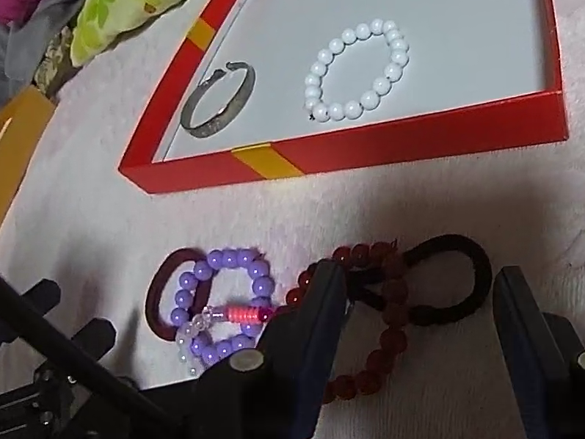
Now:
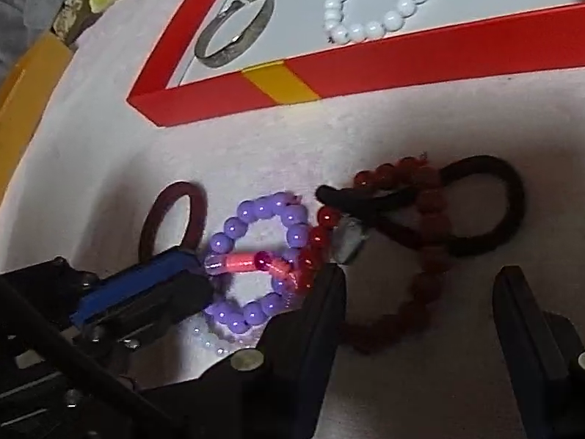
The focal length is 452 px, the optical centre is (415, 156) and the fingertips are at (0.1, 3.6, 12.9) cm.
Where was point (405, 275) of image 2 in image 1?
[376, 333]
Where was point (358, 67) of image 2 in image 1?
[339, 148]
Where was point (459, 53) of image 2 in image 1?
[431, 136]
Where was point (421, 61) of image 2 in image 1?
[397, 143]
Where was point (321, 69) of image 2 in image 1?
[305, 149]
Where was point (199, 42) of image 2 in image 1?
[184, 111]
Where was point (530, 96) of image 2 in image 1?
[496, 173]
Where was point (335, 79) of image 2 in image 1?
[317, 158]
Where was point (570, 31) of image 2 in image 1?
[533, 115]
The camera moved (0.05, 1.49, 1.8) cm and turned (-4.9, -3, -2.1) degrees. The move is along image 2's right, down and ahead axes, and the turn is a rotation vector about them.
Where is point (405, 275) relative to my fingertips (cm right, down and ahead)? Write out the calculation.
Match in image 1: (376, 333)
Lens distortion: too large to triangulate
Estimated depth ≈ 14.4 cm
Right of the camera = (x − centre x) × depth / focal length = (405 − 415) × 14.4 / 452 = -0.3 cm
Down from the camera = (y − centre y) × depth / focal length = (275 − 156) × 14.4 / 452 = 3.8 cm
From the fingertips = (right, down, depth) − fingertips = (-0.3, 3.8, 14.4) − (0.1, 3.6, 12.9) = (-0.4, 0.2, 1.5) cm
Would closing now pinch that exact spot? maybe
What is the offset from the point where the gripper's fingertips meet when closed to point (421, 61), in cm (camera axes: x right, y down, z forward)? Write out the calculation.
Match in image 1: (397, 143)
Lens distortion: small
Without the rotation = (397, 143) rotated by (4.9, 3, 2.1) degrees = (422, 104)
Shift in y = 104 − 61 = 43 px
Pixels from centre = 104 − 156 = -52 px
Depth = (focal length × move down − pixels from centre × move ahead) / shift = (452 × 1.49 − (-52) × 1.8) / 43 = (673.48 − (-93.6)) / 43 = 767.08 / 43 = 17.8 cm
Right of the camera = (x − centre x) × depth / focal length = (421 − 415) × 17.8 / 452 = 0.2 cm
Down from the camera = (y − centre y) × depth / focal length = (61 − 156) × 17.8 / 452 = -3.7 cm
From the fingertips = (right, down, depth) − fingertips = (0.2, -3.7, 17.8) − (0.1, 3.6, 12.9) = (0.1, -7.3, 4.9) cm
Would closing now pinch that exact spot? no
